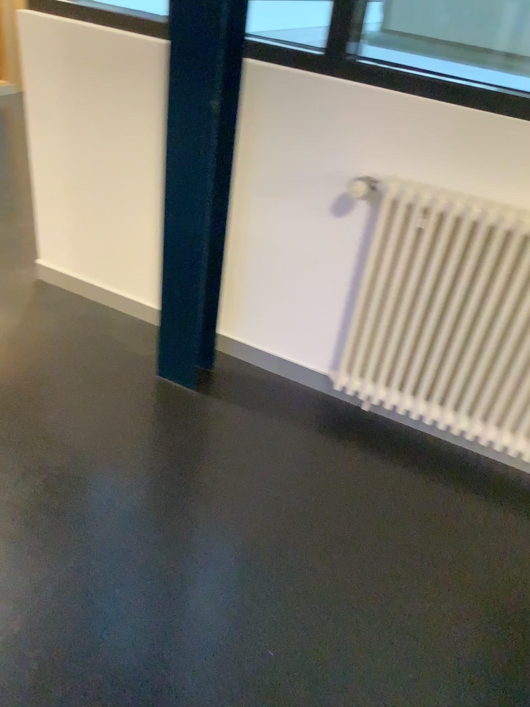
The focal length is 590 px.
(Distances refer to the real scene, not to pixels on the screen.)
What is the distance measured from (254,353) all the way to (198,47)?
1.13m

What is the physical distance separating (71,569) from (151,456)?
17.0 inches

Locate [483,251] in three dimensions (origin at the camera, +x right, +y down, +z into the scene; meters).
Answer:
(0.61, -0.26, 1.64)

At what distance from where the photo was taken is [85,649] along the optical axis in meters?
1.31

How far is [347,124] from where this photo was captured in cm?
173

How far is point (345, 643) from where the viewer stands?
1400 millimetres

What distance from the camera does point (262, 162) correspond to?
1914 mm

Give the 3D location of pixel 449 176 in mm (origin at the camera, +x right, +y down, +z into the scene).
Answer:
(528, -480, 1665)

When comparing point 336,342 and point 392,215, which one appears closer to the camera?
point 392,215

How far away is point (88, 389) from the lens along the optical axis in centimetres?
203

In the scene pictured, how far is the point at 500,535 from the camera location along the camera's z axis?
1.75 meters

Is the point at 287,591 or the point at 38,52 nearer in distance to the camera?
the point at 287,591

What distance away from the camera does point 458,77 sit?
1.64 meters

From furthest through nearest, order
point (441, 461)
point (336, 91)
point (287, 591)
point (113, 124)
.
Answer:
point (113, 124)
point (441, 461)
point (336, 91)
point (287, 591)

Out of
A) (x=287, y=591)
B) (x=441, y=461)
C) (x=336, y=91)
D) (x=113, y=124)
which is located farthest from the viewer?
(x=113, y=124)

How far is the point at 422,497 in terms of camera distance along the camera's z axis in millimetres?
1833

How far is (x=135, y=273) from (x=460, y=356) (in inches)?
52.3

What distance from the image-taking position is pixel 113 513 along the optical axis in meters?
1.62

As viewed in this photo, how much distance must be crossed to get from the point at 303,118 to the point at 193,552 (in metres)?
1.29

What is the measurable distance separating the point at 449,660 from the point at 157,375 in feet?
4.20

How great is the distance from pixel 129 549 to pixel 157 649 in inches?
10.9

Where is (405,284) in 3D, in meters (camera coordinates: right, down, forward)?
(0.44, -0.19, 1.81)

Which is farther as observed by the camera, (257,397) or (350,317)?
(257,397)
